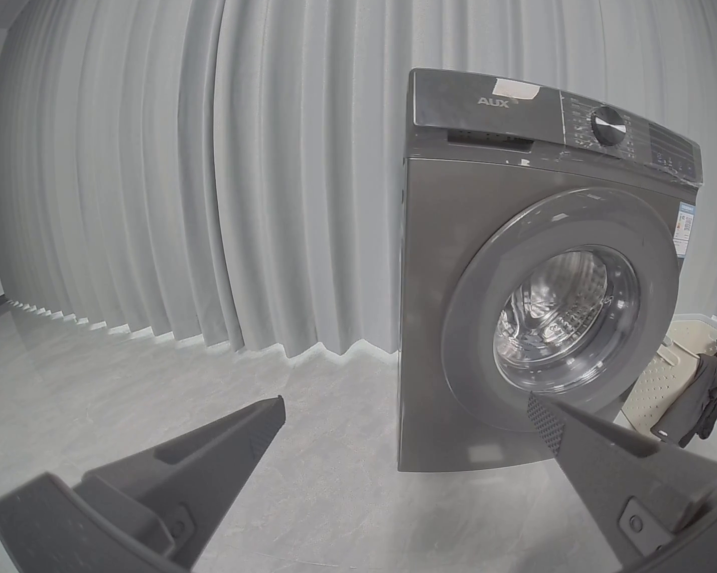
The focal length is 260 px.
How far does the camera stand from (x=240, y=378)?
3.155ft

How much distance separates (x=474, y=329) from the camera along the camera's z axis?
361 mm

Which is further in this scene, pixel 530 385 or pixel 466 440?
pixel 466 440

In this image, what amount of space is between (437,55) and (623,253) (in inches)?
30.80

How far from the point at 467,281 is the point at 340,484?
1.976 ft

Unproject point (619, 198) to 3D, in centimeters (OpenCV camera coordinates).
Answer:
(36.2, -12.0, 24.1)

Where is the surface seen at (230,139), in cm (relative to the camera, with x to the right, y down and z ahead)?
(-45.4, -48.8, 78.1)

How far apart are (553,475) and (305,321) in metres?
0.99

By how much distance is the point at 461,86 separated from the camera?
10.27 inches

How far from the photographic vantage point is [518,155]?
0.920 ft

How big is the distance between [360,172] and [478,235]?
1.956 ft

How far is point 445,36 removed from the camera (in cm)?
57.6

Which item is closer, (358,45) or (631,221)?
(631,221)

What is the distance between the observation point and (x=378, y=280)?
944 millimetres

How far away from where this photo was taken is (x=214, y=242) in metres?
0.90

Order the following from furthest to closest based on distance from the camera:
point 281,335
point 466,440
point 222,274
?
point 281,335, point 222,274, point 466,440

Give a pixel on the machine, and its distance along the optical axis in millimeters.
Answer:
(543,255), 310 millimeters

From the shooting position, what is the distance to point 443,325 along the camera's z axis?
1.200ft
